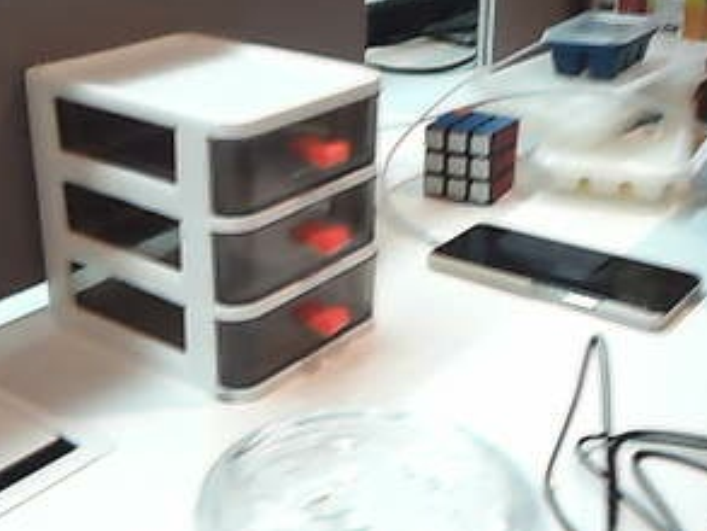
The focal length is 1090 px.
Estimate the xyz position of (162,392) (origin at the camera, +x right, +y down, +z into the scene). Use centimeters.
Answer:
(-10.4, 6.9, 59.4)

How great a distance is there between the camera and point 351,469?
1.036 ft

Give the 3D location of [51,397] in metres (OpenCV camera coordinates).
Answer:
(-0.163, 0.071, 0.589)

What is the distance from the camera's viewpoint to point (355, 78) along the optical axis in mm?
601

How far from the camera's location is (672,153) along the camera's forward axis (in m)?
0.877

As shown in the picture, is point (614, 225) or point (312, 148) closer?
point (312, 148)

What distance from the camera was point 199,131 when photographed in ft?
1.738

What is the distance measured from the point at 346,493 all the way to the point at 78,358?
1.168 ft

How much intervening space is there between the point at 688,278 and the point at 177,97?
355mm

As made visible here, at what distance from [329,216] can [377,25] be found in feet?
2.760

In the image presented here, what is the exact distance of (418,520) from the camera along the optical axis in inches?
11.74

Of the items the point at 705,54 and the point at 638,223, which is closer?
the point at 638,223

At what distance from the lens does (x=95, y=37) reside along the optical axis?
64.6 cm

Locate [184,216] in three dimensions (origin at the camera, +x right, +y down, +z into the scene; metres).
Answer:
(-0.087, -0.025, 0.557)

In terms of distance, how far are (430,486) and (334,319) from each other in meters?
0.312

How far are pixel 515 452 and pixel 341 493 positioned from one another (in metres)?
0.259

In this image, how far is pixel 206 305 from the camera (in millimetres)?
567

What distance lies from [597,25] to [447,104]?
14.1 centimetres

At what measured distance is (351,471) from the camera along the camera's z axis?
31.5cm

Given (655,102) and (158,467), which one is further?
(655,102)

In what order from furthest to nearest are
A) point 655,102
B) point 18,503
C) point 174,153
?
1. point 655,102
2. point 174,153
3. point 18,503

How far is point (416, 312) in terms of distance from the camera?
2.253 ft

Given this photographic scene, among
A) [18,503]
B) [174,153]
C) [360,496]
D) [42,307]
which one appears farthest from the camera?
[42,307]
